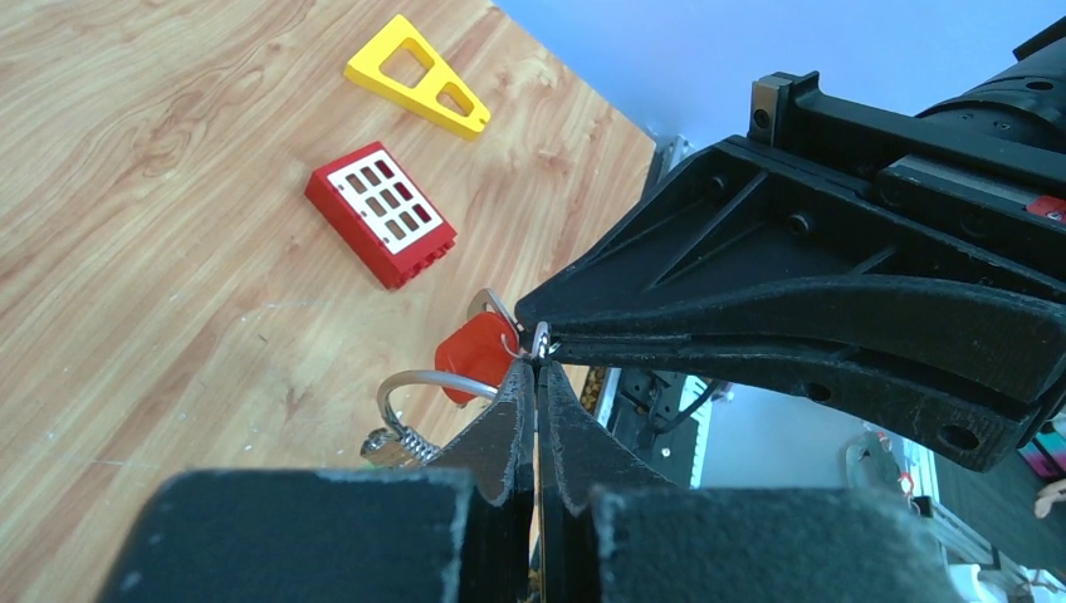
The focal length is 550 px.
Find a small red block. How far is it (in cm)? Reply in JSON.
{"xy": [375, 207], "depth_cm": 39.9}
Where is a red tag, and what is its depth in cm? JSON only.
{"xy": [472, 357], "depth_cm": 16.8}
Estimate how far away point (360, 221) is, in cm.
38.9
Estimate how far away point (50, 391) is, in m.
0.285
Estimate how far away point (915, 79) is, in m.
0.604
